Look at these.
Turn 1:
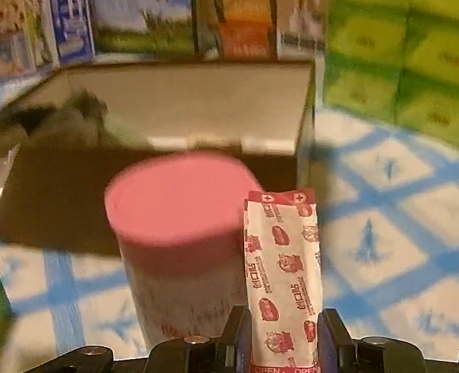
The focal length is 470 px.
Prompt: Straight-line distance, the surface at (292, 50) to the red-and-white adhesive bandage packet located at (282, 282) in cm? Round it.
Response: Around 68 centimeters

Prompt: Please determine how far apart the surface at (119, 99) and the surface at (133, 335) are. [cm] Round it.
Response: Around 36 centimeters

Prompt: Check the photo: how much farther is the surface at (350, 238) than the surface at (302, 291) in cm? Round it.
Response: Around 28 centimeters

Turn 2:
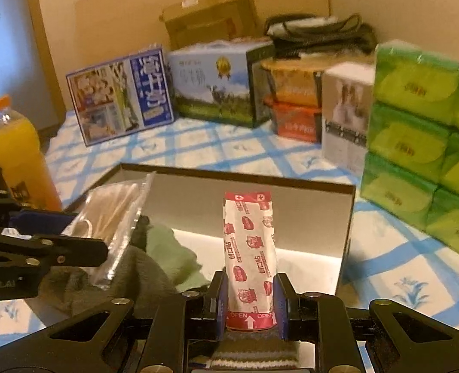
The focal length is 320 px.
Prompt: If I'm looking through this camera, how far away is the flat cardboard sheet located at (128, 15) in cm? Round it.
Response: Around 139 centimeters

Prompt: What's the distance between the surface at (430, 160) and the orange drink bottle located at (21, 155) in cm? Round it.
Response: Around 62 centimeters

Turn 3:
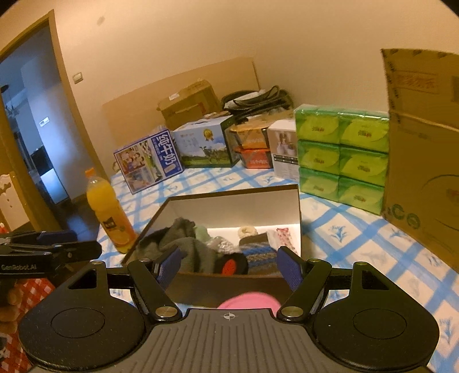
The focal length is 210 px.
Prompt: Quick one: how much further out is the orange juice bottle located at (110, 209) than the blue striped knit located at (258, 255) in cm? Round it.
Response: Around 11 centimeters

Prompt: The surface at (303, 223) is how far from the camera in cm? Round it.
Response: Around 52 centimeters

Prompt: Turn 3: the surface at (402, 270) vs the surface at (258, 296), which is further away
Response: The surface at (402, 270)

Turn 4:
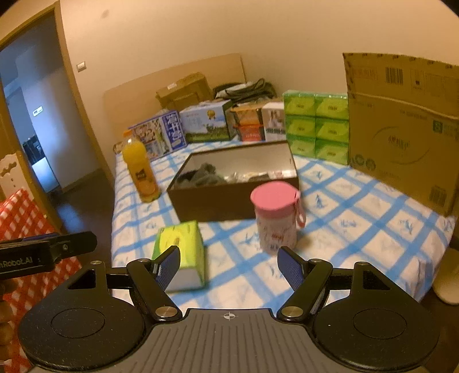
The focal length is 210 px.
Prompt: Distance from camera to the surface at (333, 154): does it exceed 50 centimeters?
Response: Yep

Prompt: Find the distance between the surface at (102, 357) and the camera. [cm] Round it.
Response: Around 3 centimeters

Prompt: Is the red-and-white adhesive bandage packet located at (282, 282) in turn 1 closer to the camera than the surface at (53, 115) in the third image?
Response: Yep

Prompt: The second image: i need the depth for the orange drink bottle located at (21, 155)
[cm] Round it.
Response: Around 45 centimeters

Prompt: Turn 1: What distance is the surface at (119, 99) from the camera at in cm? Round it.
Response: Around 62 centimeters

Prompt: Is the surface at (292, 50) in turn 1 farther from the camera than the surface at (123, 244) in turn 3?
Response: Yep

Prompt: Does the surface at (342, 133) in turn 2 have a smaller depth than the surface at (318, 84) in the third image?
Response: Yep

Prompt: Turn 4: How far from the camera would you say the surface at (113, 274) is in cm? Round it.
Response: Around 8 centimeters

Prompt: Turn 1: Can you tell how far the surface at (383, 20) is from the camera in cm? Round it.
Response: Around 60 centimeters

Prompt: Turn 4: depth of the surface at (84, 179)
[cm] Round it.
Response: Around 264 centimeters

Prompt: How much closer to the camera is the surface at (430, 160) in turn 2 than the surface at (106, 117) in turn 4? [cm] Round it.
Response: 122 centimeters

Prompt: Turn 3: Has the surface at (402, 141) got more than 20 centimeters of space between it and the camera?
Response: Yep

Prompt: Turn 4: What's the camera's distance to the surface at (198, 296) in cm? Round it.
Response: Around 41 centimeters

